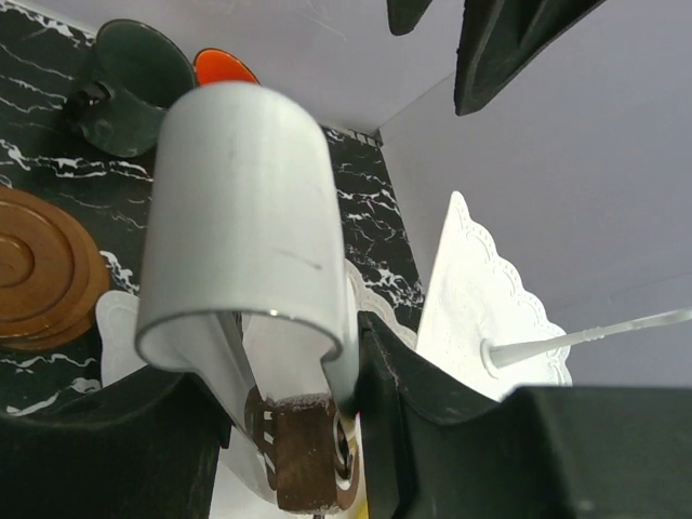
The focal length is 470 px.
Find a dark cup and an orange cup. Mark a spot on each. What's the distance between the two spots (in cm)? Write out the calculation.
Dark cup: pixel (154, 65), depth ≈ 43.1 cm
Orange cup: pixel (217, 65), depth ≈ 47.8 cm
Offset in the image plane ≈ 5.3 cm
Depth offset = 47.8 − 43.1 = 4.7 cm
Straight-line distance = √(offset in the image plane² + depth offset²) = √(5.3² + 4.7²) = 7.1 cm
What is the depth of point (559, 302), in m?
0.642
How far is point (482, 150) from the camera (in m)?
0.724
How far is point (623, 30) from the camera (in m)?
0.601
